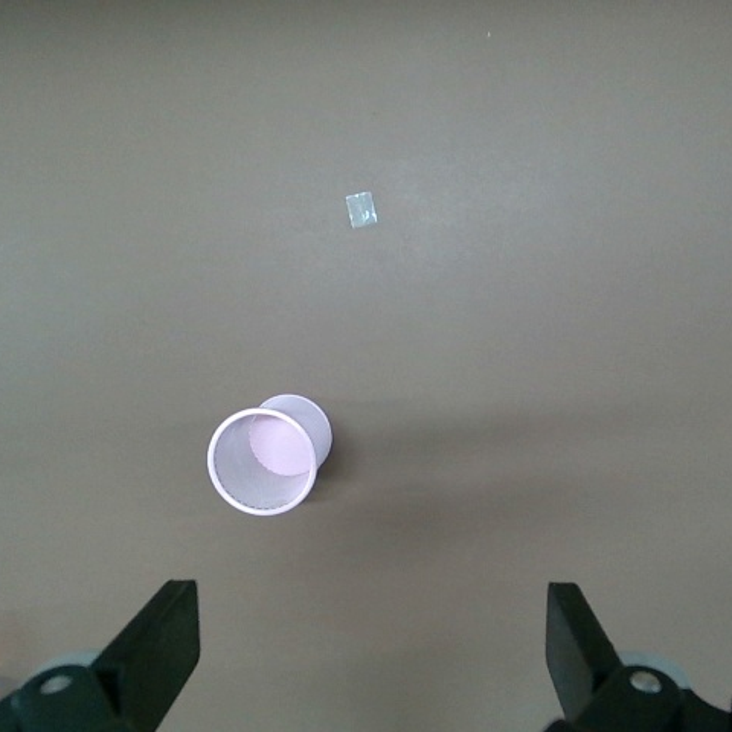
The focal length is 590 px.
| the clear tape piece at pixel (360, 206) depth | 538 millimeters. |
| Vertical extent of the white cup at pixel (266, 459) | 100 millimeters. |
